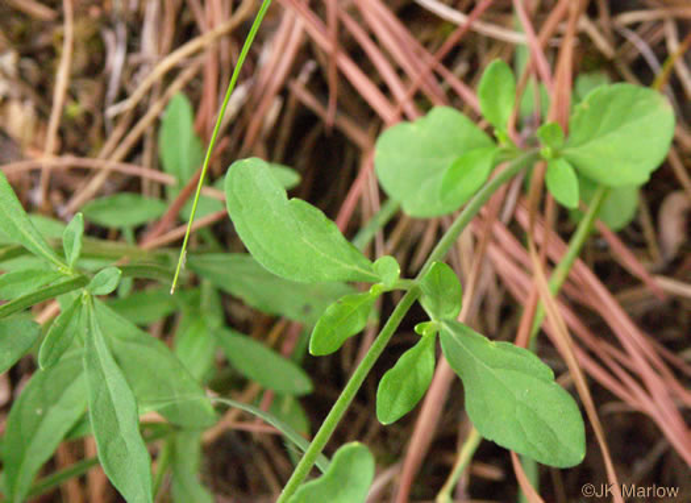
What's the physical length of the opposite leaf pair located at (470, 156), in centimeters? Roughly 5.3 centimeters
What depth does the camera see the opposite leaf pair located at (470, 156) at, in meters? Roughly 0.174 meters
